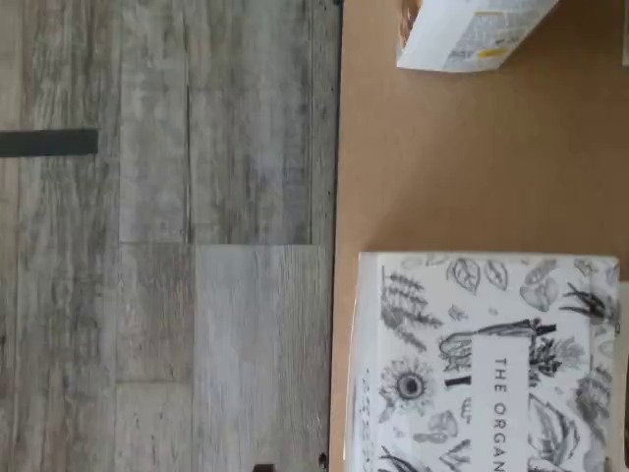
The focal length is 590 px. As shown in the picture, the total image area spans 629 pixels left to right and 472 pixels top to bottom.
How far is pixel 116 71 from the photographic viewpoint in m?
0.418

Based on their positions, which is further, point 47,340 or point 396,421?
point 47,340

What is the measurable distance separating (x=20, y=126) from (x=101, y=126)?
0.190 feet

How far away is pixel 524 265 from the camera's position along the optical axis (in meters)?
0.156

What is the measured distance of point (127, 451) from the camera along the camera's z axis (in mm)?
413

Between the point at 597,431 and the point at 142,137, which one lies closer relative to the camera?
the point at 597,431

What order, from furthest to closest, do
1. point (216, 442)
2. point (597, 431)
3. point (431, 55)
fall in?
point (216, 442) > point (431, 55) > point (597, 431)

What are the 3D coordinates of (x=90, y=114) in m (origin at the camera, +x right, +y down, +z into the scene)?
(-0.162, -0.092, 0.418)

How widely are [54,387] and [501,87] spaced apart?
1.157 ft

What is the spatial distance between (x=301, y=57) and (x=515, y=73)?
15.1cm

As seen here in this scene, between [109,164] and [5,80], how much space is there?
0.096m

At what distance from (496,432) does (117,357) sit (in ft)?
1.061

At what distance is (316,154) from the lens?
1.363 feet

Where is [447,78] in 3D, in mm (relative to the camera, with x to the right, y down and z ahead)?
(71, -96, 339)

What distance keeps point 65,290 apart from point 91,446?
110 millimetres

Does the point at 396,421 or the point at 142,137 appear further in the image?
the point at 142,137

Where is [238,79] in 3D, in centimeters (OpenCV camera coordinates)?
(-5.9, -11.7, 41.7)

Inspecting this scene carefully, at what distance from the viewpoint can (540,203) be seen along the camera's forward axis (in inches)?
13.27

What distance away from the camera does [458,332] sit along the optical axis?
6.13 inches

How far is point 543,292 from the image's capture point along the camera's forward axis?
0.509 ft

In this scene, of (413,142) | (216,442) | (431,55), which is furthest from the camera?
(216,442)

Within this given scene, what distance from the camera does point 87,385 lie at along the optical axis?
16.32 inches

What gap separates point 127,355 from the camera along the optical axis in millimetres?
414
